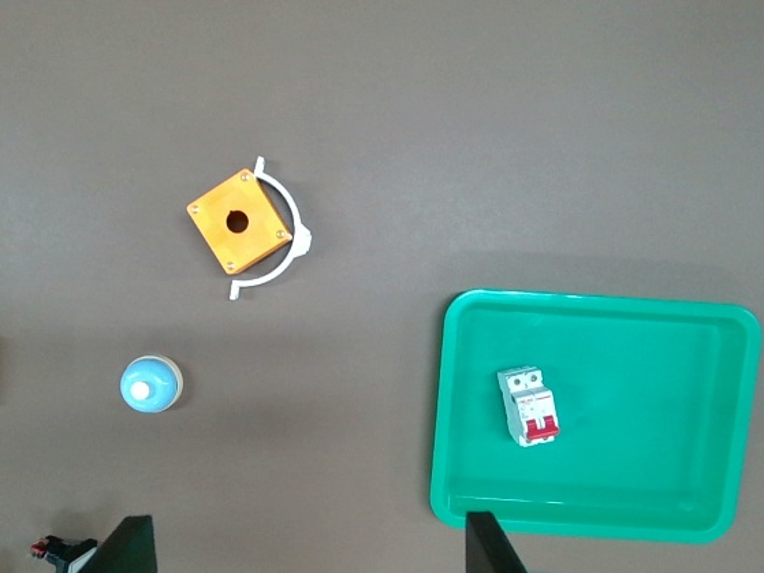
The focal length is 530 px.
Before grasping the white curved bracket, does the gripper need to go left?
Yep

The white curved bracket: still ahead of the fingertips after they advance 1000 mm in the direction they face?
Nope

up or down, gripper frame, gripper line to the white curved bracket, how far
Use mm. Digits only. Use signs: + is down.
-103

